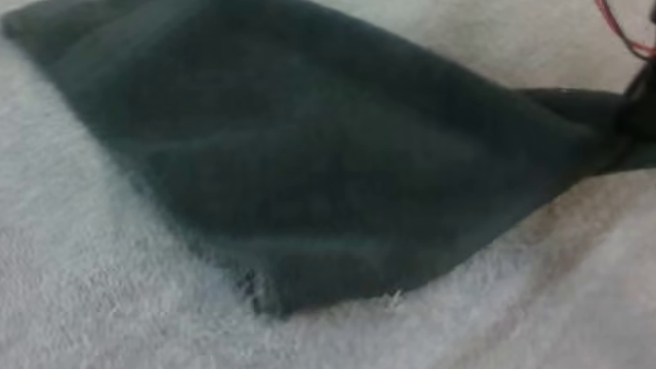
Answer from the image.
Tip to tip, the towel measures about 271 mm.
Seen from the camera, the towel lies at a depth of 415 mm.
